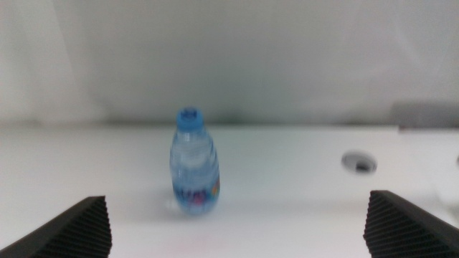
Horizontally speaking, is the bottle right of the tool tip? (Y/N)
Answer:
N
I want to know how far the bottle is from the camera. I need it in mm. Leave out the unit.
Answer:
396
